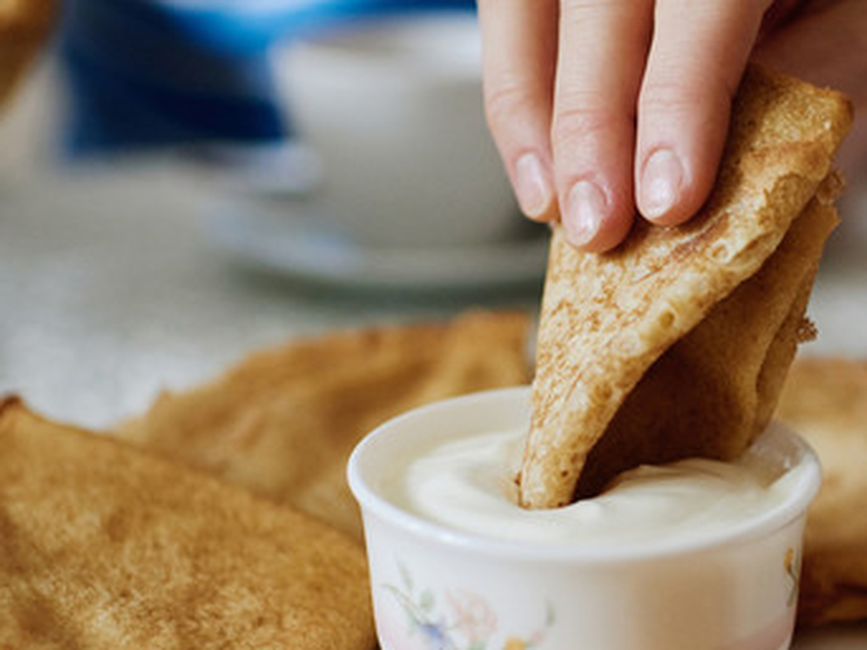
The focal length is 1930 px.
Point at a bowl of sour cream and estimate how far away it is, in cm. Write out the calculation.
Position in the image: (577, 580)
Edge pixels: (370, 555), (794, 605)
Apparent size = √((794 - 370)² + (605 - 555)²) = 427 px
Real size ≈ 8.1 cm
Depth = focal length · real size / apparent size = 1930 · 8.1 / 427 = 36.6 cm
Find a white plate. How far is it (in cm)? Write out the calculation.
Position in the image: (352, 259)
Edge pixels: (200, 223), (542, 276)
Apparent size = √((542 - 200)² + (276 - 223)²) = 346 px
Real size ≈ 11.6 cm
Depth = focal length · real size / apparent size = 1930 · 11.6 / 346 = 64.7 cm
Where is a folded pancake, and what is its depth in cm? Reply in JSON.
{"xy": [104, 615], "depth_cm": 37.6}
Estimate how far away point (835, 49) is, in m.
0.514
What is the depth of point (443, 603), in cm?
36.5
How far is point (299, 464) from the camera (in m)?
0.451
